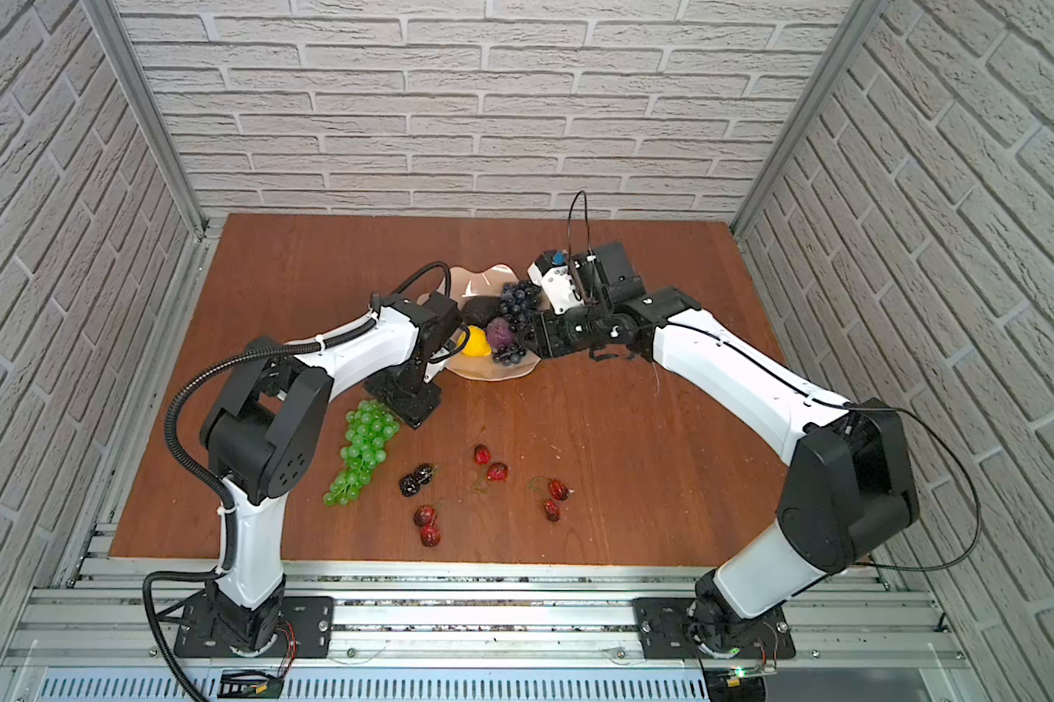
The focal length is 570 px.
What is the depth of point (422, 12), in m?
0.930
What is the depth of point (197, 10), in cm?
92.7
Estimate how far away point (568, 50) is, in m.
0.985
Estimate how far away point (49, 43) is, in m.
0.800
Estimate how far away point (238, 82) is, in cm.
102.5
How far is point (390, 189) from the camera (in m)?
1.224
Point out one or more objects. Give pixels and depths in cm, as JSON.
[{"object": "purple fake fig", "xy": [499, 332], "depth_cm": 100.1}, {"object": "black fake berry pair", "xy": [410, 484], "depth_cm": 86.0}, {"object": "aluminium front rail frame", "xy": [403, 638], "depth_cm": 74.8}]
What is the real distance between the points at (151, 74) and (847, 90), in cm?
121.4
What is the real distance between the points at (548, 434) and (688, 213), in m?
0.643
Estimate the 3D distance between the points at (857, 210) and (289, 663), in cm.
108.7
